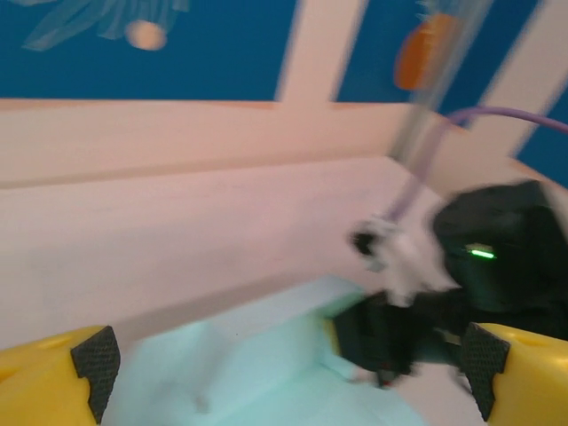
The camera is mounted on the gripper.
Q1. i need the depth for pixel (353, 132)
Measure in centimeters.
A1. 78.6

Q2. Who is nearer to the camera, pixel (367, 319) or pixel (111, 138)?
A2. pixel (367, 319)

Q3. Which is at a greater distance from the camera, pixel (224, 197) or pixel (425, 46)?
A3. pixel (425, 46)

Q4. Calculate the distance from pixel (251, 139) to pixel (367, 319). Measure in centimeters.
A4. 44.6

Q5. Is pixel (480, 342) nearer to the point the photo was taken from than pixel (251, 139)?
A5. Yes.

